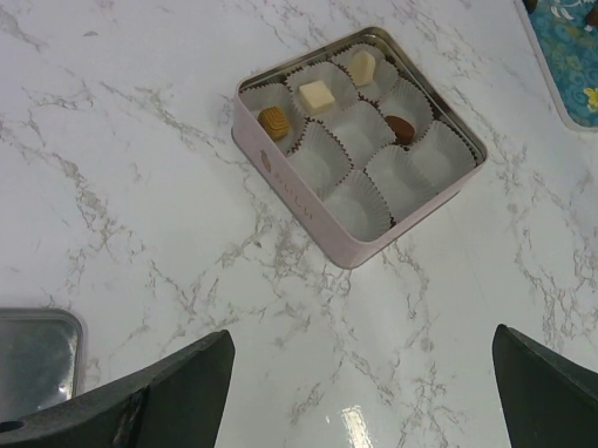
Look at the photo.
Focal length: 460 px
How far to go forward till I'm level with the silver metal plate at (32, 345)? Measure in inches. 3.6 inches forward.
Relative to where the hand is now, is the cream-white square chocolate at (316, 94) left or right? Easy: left.
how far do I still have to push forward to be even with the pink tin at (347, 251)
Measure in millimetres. Something like 187 millimetres.
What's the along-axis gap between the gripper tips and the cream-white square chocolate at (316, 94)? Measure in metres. About 0.343 metres along the axis.
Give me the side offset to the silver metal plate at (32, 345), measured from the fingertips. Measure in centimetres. Should be 23.5 centimetres to the left.
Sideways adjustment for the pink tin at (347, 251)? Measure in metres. Best guess: 0.013 metres to the left.
